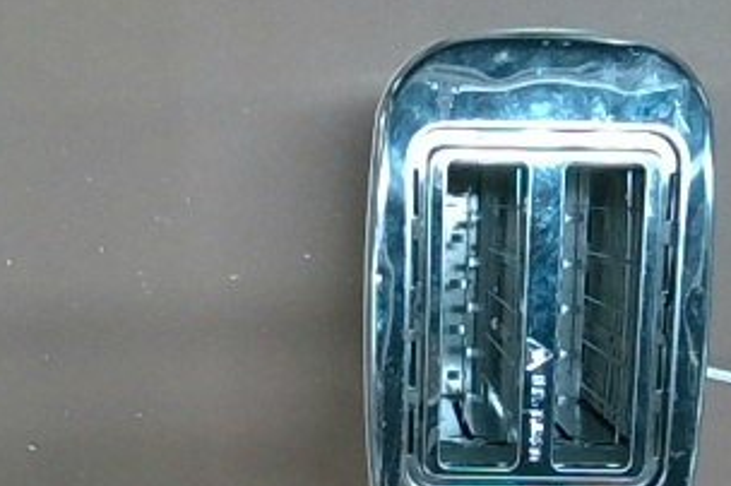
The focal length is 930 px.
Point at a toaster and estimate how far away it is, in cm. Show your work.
Position in the image: (544, 333)
Opposite edges: (366, 310), (707, 320)
Apparent size = sqrt((707 - 366)^2 + (320 - 310)^2) = 341 px
Physical size ≈ 15.4 cm
Distance = focal length * physical size / apparent size = 930 * 15.4 / 341 = 42.0 cm
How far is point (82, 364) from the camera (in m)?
0.600
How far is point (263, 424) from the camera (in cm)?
60.5
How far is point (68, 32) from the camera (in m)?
0.570
